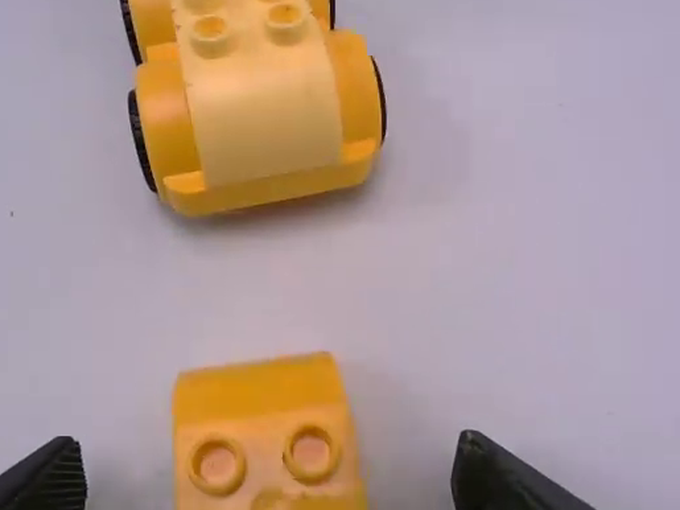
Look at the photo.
- how far from the small block at pixel 267,467 are the gripper tips right now
Use inches.
- 0.5 inches
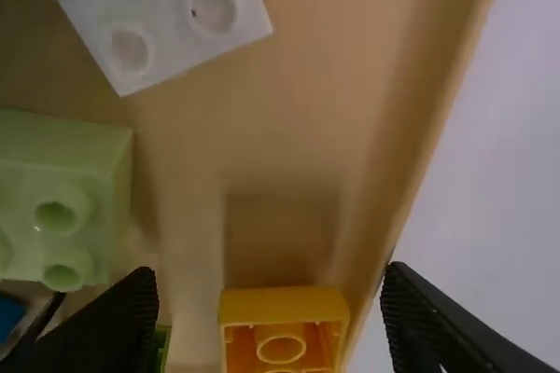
- how far from the pale green block at pixel 41,197 are the gripper tips right now
Use inches.
- 2.3 inches
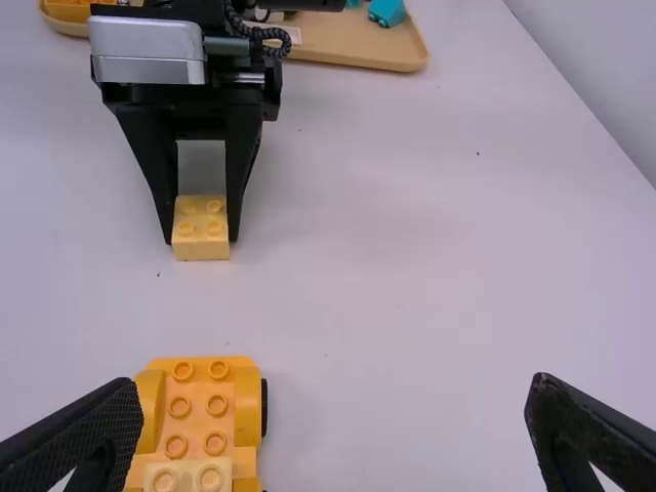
- how far from the pale yellow block at pixel 190,477 are the gripper tips right now
Use inches.
- 3.5 inches
